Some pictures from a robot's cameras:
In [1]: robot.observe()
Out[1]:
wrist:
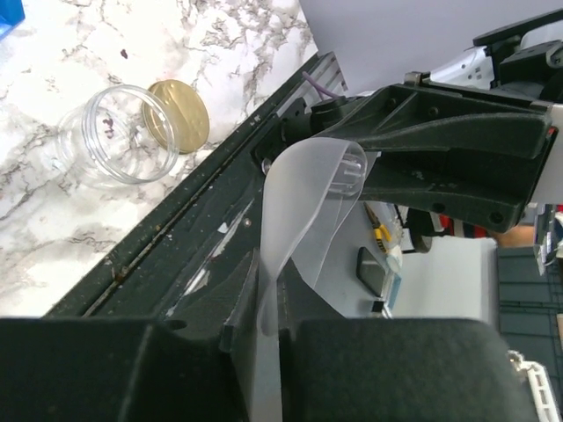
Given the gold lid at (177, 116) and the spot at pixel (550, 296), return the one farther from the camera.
The spot at pixel (550, 296).
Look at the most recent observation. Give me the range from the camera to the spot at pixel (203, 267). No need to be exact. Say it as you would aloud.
Forty-one centimetres.
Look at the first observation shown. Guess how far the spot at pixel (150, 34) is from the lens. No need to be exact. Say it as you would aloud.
Thirty-eight centimetres.
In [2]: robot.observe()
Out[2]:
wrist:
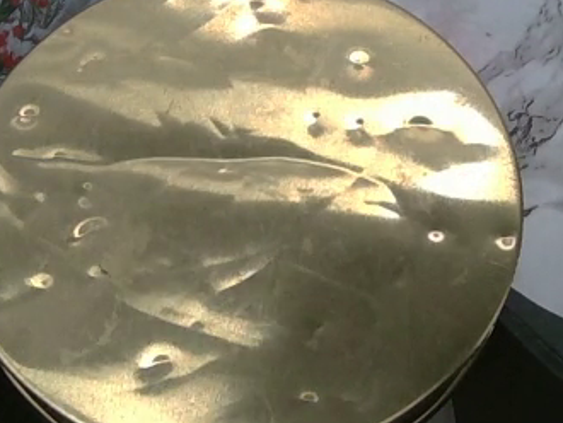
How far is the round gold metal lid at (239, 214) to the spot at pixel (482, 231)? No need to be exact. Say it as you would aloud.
Three centimetres.
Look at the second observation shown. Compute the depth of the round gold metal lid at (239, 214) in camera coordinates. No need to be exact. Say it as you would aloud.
Nine centimetres.
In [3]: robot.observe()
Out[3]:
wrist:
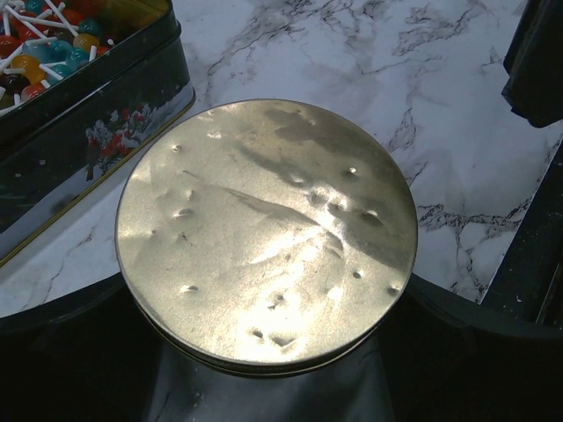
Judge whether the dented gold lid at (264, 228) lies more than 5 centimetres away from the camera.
Yes.
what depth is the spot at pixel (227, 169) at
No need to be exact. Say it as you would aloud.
Ten centimetres.
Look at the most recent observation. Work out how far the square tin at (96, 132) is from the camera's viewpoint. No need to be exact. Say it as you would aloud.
Sixteen centimetres.
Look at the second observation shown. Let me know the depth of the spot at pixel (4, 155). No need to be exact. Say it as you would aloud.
Ten centimetres.
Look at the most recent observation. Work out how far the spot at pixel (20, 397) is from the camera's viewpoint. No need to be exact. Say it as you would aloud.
Seven centimetres.
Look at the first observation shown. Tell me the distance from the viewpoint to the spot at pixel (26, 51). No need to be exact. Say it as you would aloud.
Twenty-eight centimetres.
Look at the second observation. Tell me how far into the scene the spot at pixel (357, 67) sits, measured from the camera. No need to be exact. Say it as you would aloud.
Ten centimetres.
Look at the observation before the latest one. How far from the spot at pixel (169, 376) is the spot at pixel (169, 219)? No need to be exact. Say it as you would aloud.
Two centimetres.
